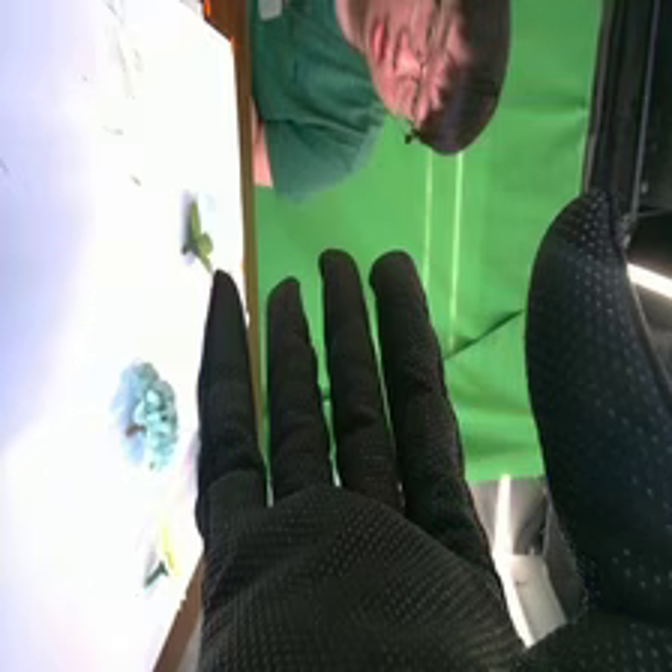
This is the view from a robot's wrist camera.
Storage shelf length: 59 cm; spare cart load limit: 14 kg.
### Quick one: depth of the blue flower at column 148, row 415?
The camera is 229 mm from the blue flower at column 148, row 415.

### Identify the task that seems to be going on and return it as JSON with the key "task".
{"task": "handling or arranging artificial-looking flowers on a white tabletop"}

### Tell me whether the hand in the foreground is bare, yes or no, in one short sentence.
No, it is covered in a black dotted material.

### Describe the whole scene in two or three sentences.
The view is turned on its side, with a black, dotted glove-like hand reaching in from the bottom. A bright white tabletop on the left holds a pale blue flower and some small green pieces. Behind it, a person in a green shirt and glasses is in front of a bright green backdrop.

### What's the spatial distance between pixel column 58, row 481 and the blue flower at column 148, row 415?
55 mm

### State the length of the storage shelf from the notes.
59 cm

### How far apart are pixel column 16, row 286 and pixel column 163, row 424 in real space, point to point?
About 95 mm.

